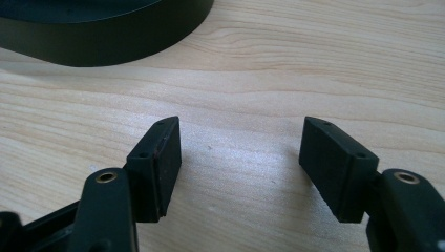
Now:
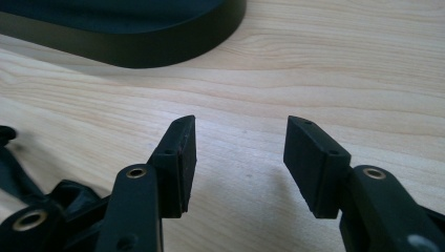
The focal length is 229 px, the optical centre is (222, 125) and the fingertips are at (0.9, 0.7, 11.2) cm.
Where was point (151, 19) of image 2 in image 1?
[101, 5]
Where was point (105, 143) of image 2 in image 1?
[33, 165]
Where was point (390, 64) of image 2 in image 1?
[372, 66]
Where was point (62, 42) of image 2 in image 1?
out of view
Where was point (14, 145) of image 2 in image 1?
out of view
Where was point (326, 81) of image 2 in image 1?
[304, 85]
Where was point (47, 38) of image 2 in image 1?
out of view
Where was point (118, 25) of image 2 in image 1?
[58, 12]
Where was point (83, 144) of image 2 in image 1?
[1, 168]
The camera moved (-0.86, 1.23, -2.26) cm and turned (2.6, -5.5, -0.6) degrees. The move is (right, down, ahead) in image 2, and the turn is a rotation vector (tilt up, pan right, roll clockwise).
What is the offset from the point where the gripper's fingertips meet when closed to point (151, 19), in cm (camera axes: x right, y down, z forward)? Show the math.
In image 1: (101, 5)
Lens distortion: small
Without the rotation = (101, 5) rotated by (-2.6, 5.5, 0.6) degrees = (131, 22)
Shift in x = 131 - 151 = -20 px
Pixels from centre = 131 - 222 = -91 px
Depth = (focal length · move right - pixels from centre · move ahead) / shift = (229 · (-0.86) - (-91) · (-2.26)) / (-20) = (-196.94 - 205.66) / (-20) = -402.6 / (-20) = 20.1 cm
Right of the camera = (x - centre x) · depth / focal length = (151 - 222) · 20.1 / 229 = -6.2 cm
Down from the camera = (y - centre y) · depth / focal length = (19 - 125) · 20.1 / 229 = -9.3 cm
Offset = (right, down, depth) - fingertips = (-6.2, -9.3, 20.1) - (0.9, 0.7, 11.2) = (-7.1, -10.0, 8.9) cm
If I closed now, would that point be between the fingertips? no
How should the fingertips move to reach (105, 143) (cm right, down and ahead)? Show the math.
In image 1: (33, 165)
Lens distortion: small
Without the rotation = (33, 165) rotated by (-2.6, 5.5, 0.6) degrees = (66, 171)
Shift in x = 66 - 105 = -39 px
Pixels from centre = 66 - 222 = -156 px
Depth = (focal length · move right - pixels from centre · move ahead) / shift = (229 · (-0.86) - (-156) · (-2.26)) / (-39) = (-196.94 - 352.56) / (-39) = -549.5 / (-39) = 14.1 cm
Right of the camera = (x - centre x) · depth / focal length = (105 - 222) · 14.1 / 229 = -7.2 cm
Down from the camera = (y - centre y) · depth / focal length = (143 - 125) · 14.1 / 229 = 1.1 cm
Offset = (right, down, depth) - fingertips = (-7.2, 1.1, 14.1) - (0.9, 0.7, 11.2) = (-8.1, 0.4, 2.9) cm
If I closed now, would that point be between the fingertips? no
